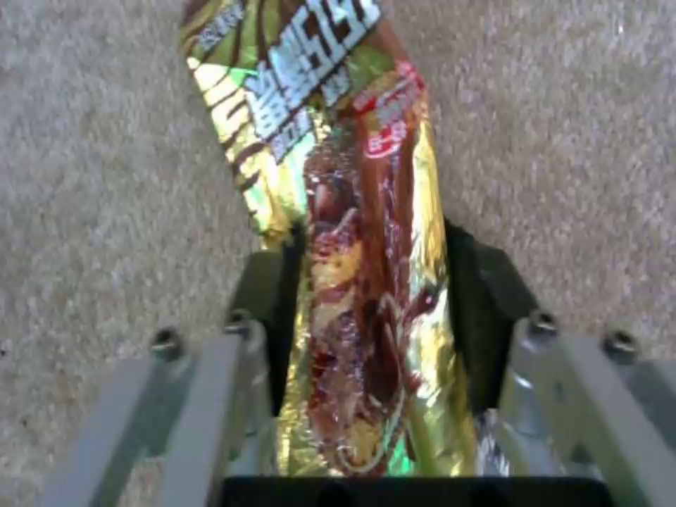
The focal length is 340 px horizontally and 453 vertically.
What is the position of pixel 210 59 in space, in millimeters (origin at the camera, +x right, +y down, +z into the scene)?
(-46, -52, 121)

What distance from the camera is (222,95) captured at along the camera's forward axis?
0.121 meters

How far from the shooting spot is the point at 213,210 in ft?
0.422

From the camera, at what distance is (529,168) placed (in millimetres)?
127

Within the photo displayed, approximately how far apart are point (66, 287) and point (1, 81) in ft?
0.222

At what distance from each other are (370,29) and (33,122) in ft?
0.435

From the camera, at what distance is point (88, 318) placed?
0.418ft

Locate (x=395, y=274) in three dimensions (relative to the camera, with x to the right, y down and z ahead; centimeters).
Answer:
(1.8, 0.5, 10.8)

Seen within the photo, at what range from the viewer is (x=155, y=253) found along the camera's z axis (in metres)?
0.128

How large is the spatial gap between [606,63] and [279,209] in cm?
12.9

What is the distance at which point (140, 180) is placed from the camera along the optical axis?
131mm

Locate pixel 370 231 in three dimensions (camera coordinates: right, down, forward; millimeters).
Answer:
(10, -6, 111)

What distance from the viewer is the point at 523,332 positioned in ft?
0.269

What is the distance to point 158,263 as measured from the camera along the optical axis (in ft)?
0.420

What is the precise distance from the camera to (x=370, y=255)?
0.363ft

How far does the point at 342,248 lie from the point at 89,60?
0.382ft

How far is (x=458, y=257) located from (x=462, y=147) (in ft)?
0.117

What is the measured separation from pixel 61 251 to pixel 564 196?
0.189 metres
